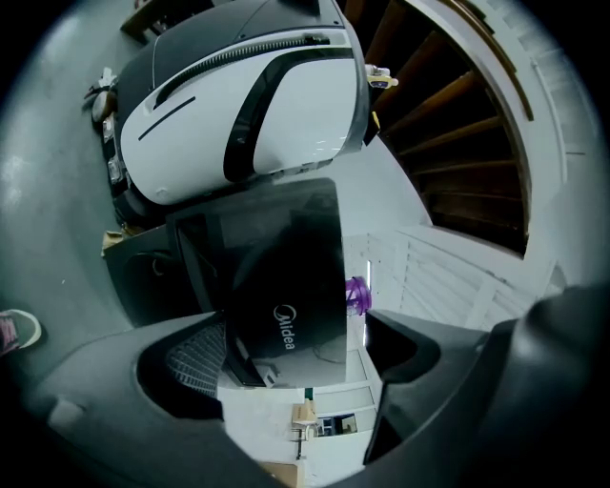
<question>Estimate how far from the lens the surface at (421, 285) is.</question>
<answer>2.11 m</answer>
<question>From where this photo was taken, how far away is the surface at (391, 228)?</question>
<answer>1.73 m</answer>
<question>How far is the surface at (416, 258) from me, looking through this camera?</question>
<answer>2.25 m</answer>
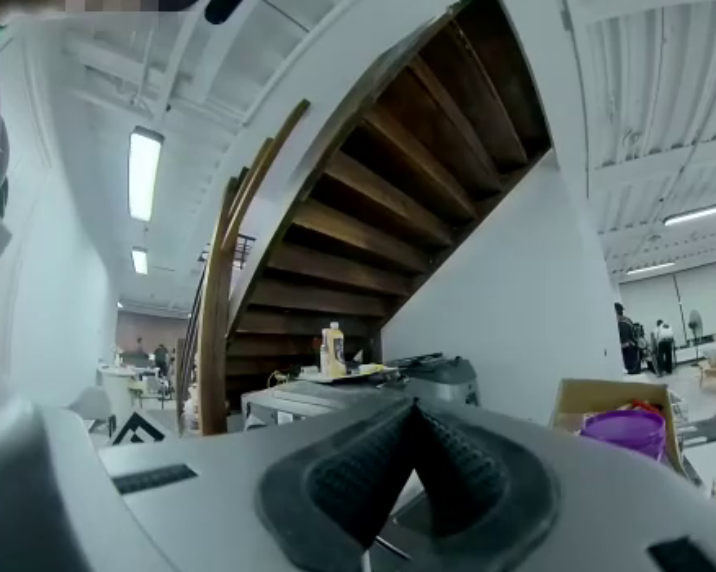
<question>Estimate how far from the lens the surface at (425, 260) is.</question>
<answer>1.93 m</answer>
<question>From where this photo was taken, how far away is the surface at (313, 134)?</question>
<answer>1.36 m</answer>
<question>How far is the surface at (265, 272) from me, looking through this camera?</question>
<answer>1.56 m</answer>
